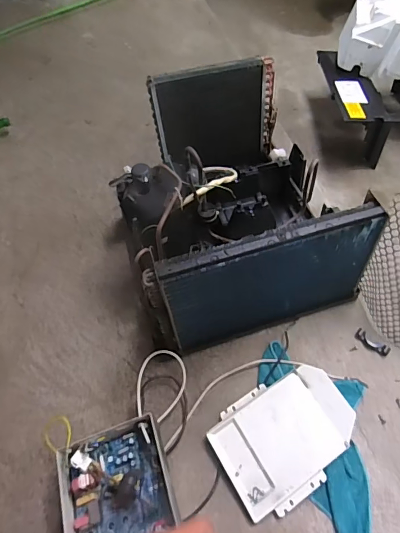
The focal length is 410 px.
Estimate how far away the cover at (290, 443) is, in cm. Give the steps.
Endpoints: (229, 481), (344, 398)
Real size ≈ 24.9 cm
Apparent size = √((344 - 229)² + (481 - 398)²) = 142 px
Depth = focal length · real size / apparent size = 410 · 24.9 / 142 = 71.9 cm
